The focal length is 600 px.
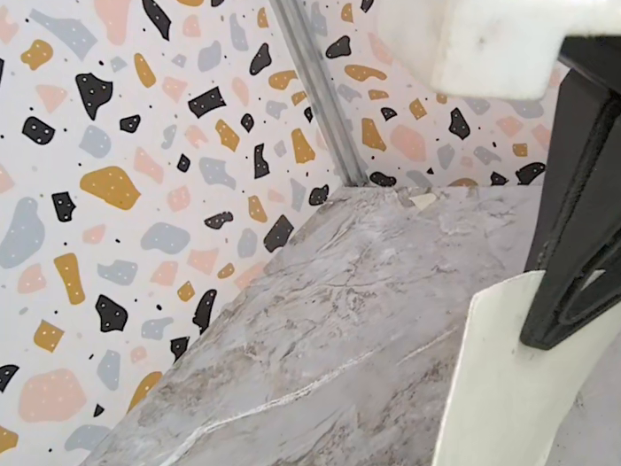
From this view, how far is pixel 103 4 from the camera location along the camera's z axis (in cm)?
68.4

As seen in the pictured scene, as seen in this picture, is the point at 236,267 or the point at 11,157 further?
the point at 236,267

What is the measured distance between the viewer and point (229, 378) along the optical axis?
25.54 inches

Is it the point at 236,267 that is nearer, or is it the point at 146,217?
the point at 146,217

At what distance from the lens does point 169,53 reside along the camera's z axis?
73.8 cm

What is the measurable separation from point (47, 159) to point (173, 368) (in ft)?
0.792

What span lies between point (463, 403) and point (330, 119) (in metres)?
0.786

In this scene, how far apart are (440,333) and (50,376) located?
1.279ft

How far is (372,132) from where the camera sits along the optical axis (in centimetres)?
90.4

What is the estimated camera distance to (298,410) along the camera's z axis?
1.849 feet

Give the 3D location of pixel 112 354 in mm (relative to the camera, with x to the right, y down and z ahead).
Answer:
(-204, 124, 694)

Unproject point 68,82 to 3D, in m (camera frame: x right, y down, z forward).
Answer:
(-0.232, -0.140, 0.659)

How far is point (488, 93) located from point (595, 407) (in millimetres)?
392

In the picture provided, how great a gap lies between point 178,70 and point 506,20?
686 millimetres

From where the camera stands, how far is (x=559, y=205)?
165mm

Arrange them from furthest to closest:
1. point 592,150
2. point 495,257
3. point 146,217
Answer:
point 146,217, point 495,257, point 592,150

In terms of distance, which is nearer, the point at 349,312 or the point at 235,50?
the point at 349,312

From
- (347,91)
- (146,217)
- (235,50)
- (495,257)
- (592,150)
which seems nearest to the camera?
(592,150)

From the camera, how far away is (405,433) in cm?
48.6

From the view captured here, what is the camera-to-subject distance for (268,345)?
667mm

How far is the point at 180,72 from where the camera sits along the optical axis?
748mm

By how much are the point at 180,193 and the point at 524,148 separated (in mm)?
441

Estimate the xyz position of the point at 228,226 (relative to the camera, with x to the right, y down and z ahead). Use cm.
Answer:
(-9.5, -0.6, 80.5)
